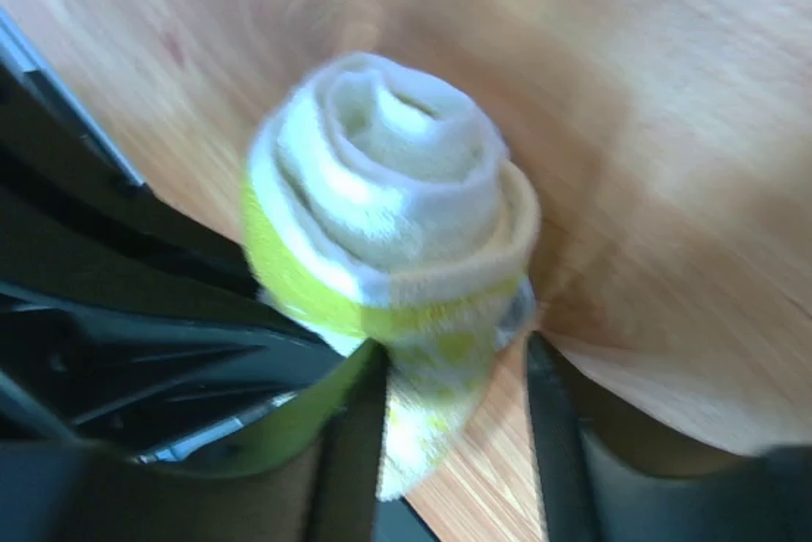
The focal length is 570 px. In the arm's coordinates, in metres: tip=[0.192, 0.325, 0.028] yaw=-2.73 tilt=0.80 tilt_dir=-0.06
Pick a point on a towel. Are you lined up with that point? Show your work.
Towel: at (392, 213)
Where the gripper would land, going straight down: (459, 348)
Error right in the picture ≈ 0.007 m (as if seen from straight overhead; perspective puts the point's pixel left of the landing spot)
Error up in the picture ≈ 0.049 m
Picture right, in the arm's axes = (cos(yaw), sin(yaw)) = (cos(-2.73), sin(-2.73)) = (-0.916, -0.400)
Picture up, in the arm's axes = (-sin(yaw), cos(yaw)) = (0.400, -0.916)
Move = error right × picture right + error up × picture up = 0.007 × (-0.916, -0.400) + 0.049 × (0.400, -0.916) = (0.013, -0.048) m
Target = tip + move = (0.192, 0.325) + (0.013, -0.048) = (0.205, 0.277) m
Distance to move = √(0.013² + (-0.048)²) = 0.050 m
Lined up (within 0.02 m)? 0.050 ≥ 0.02, so no
